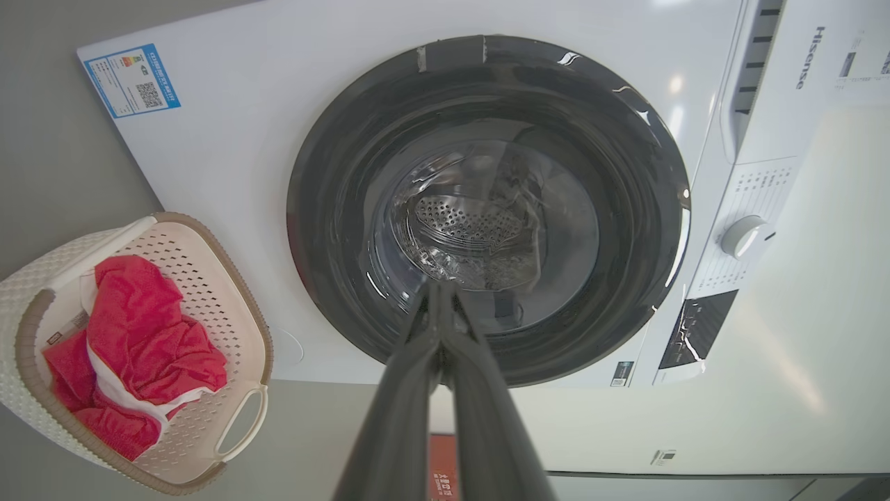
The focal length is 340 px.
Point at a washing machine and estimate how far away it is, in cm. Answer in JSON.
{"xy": [492, 143], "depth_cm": 43.0}
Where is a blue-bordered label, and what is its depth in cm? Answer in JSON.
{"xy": [128, 74], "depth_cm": 40.9}
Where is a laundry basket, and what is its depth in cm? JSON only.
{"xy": [181, 465], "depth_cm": 42.4}
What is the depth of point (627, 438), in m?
0.787
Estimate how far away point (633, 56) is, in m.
0.354
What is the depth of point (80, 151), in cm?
41.5
